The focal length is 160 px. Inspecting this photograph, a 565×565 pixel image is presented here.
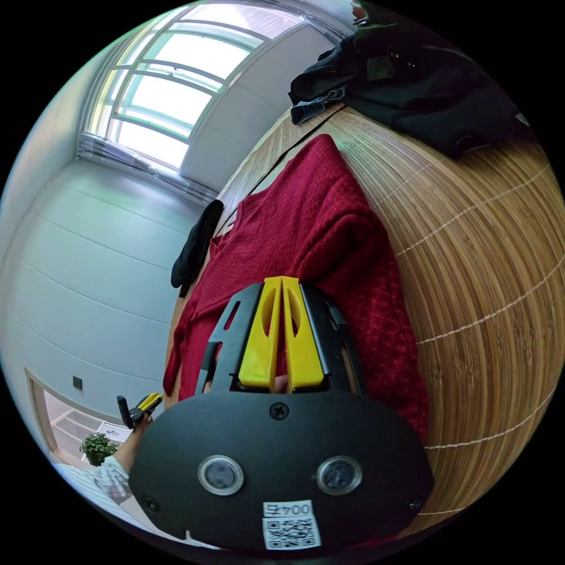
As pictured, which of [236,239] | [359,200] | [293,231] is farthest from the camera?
[236,239]

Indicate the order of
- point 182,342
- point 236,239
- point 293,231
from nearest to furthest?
point 293,231 < point 236,239 < point 182,342

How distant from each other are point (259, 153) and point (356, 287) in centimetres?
92.0

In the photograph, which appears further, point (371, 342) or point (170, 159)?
point (170, 159)

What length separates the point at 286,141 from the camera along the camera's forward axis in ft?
1.28

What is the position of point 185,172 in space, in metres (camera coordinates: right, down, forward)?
(-1.391, -1.618, 1.722)

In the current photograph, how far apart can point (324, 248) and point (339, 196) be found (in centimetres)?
5.3

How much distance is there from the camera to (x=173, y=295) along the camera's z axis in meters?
1.60

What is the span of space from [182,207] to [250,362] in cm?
266.7

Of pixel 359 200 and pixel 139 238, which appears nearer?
pixel 359 200

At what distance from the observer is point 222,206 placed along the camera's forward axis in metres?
0.80

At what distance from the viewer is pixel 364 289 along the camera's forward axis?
0.373 ft

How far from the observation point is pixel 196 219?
2.07m

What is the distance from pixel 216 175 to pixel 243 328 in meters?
2.49

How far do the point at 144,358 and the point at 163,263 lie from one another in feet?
3.52

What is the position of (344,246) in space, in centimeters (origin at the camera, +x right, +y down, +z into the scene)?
(4.5, -3.0, 11.5)

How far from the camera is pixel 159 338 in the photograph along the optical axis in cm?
134.6

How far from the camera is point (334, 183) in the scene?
0.14 m

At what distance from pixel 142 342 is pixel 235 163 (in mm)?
2298

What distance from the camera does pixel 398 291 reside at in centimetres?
9.8

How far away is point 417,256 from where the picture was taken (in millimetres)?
96

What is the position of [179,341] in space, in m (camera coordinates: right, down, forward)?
(-0.398, 0.205, 0.533)

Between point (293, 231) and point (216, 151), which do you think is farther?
point (216, 151)
